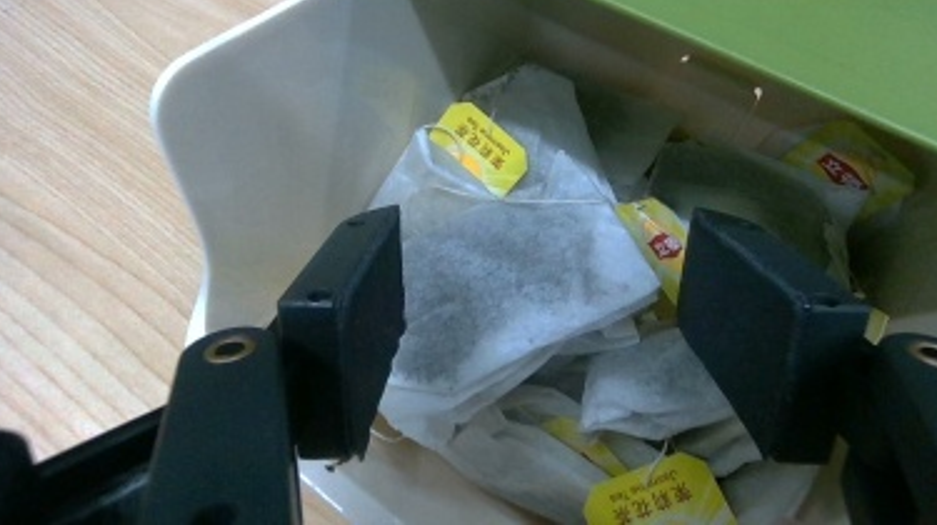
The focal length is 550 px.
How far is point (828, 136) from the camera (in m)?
0.151
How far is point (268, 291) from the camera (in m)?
0.131
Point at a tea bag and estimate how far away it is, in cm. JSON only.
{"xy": [653, 396], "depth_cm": 11.0}
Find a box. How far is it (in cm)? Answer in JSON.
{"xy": [293, 103], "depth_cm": 11.1}
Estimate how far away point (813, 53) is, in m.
0.086
